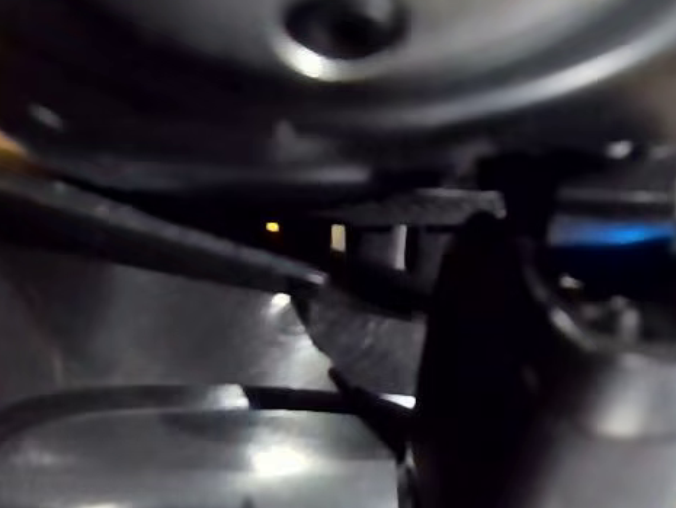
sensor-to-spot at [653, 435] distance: 4 centimeters
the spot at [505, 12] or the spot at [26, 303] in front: The spot at [505, 12]
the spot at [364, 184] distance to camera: 6 centimeters
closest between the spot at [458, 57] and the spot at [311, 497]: The spot at [458, 57]
